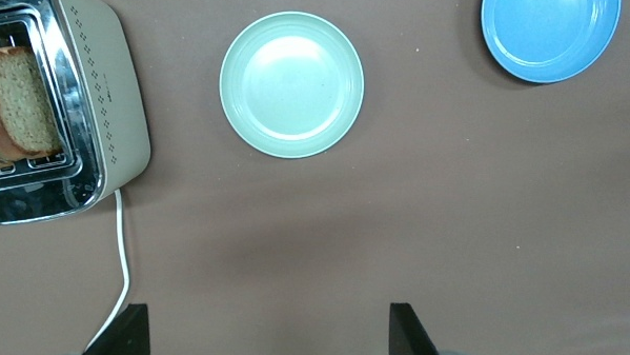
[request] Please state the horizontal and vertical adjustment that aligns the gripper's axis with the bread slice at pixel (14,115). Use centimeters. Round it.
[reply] left by 25 centimetres, then up by 8 centimetres
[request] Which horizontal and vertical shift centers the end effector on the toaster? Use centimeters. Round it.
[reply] left by 26 centimetres, then up by 18 centimetres
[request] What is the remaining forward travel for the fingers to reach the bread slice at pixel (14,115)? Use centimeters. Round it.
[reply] 22 centimetres
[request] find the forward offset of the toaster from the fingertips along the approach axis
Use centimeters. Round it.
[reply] 23 centimetres
